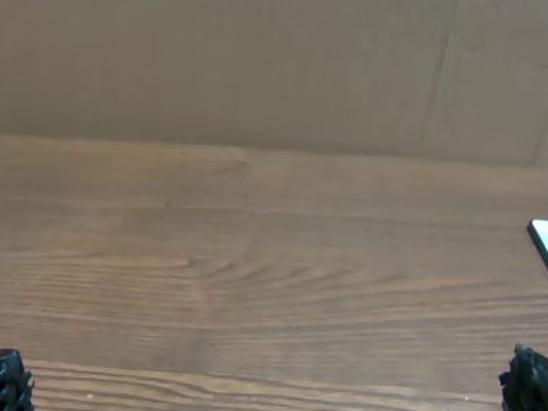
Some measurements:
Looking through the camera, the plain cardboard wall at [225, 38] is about 57.1cm away.
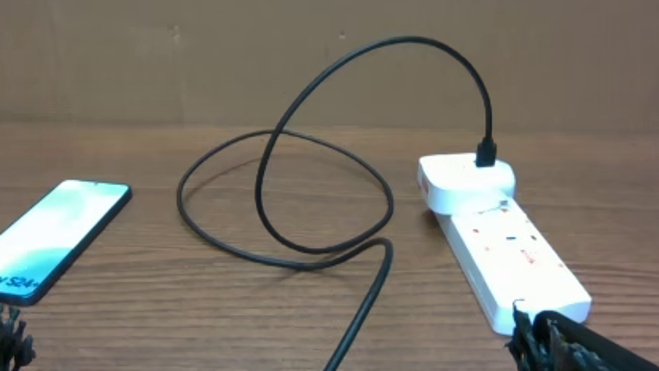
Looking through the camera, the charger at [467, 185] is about 41.2cm away.
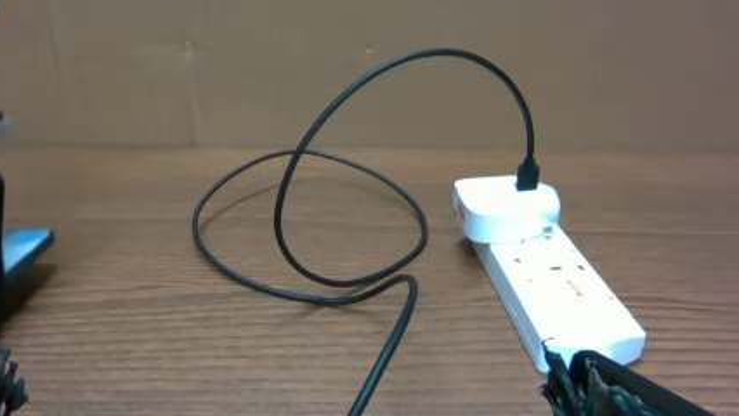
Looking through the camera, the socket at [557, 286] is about 37.7cm away.
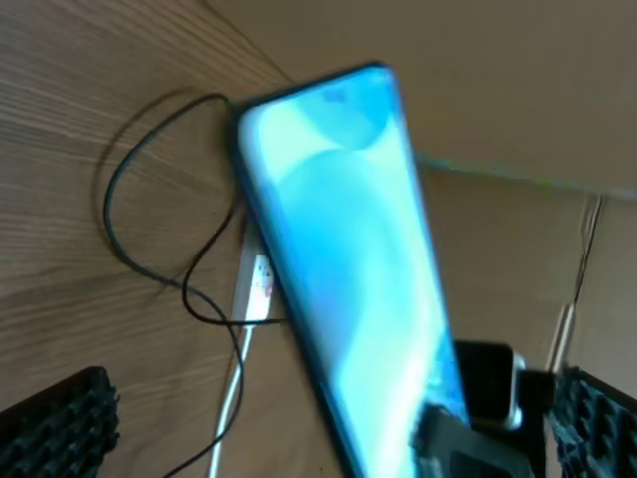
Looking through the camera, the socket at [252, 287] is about 54.8cm away.
